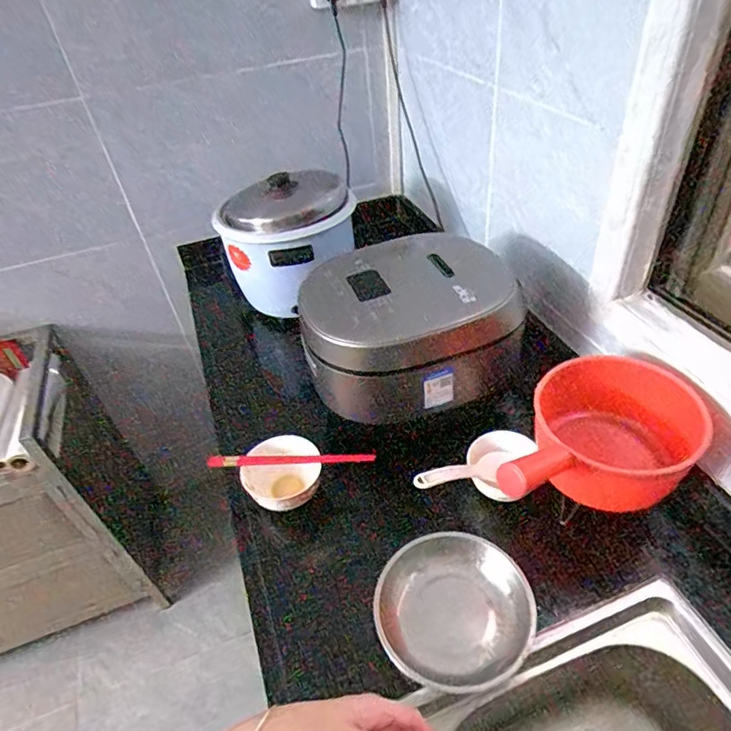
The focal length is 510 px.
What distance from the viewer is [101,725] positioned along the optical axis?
4.297 ft

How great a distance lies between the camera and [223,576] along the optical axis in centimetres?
151.5

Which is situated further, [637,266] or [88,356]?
[88,356]

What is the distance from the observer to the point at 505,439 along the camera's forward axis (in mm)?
726

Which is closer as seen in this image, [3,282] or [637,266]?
[637,266]

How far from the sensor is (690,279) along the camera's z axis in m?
0.723

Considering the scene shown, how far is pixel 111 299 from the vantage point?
55.35 inches

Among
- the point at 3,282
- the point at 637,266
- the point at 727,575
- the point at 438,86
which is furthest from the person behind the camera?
the point at 3,282

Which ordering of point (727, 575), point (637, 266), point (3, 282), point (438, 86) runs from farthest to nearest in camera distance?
1. point (3, 282)
2. point (438, 86)
3. point (637, 266)
4. point (727, 575)

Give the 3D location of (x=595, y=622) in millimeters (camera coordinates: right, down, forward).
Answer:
(276, 308, 594)

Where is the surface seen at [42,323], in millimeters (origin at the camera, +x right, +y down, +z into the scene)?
(-830, -107, 1351)

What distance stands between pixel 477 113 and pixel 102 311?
42.26 inches

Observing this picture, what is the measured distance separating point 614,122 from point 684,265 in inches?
8.83

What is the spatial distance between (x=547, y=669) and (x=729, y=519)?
0.286m

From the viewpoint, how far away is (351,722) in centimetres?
36.3

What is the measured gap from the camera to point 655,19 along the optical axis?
55.2cm

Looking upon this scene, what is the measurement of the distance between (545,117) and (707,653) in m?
0.751

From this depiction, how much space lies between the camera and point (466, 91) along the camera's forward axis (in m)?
0.977

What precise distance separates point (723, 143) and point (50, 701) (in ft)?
6.123

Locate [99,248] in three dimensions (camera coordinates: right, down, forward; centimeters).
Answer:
(-65.7, -28.9, 129.9)

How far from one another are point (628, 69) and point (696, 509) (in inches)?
21.26

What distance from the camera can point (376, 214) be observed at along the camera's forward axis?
1.370m
